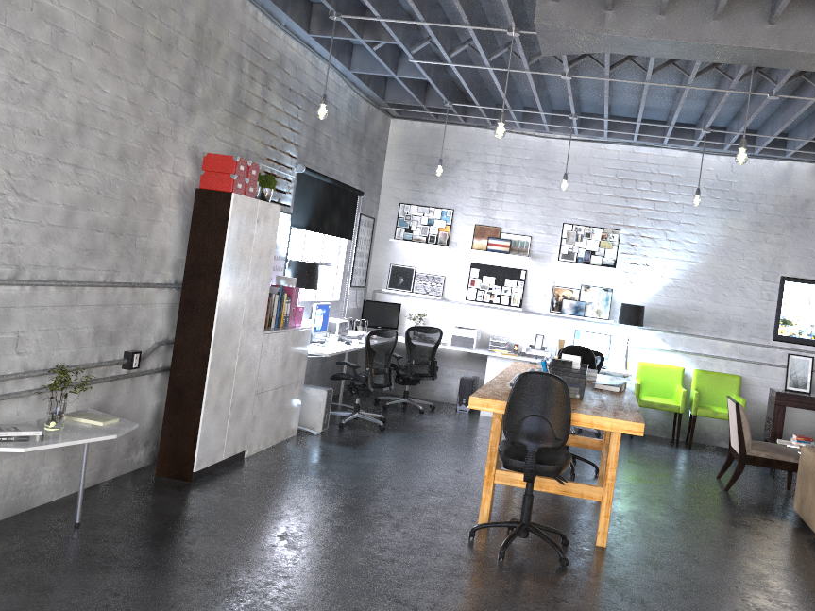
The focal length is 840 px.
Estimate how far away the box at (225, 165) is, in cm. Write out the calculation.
Endpoints: (202, 161), (248, 167)
Real size ≈ 32.7 cm
Apparent size = sqrt((248 - 202)^2 + (167 - 161)^2) = 46 px
Distance = focal length * real size / apparent size = 840 * 32.7 / 46 = 597.1 cm
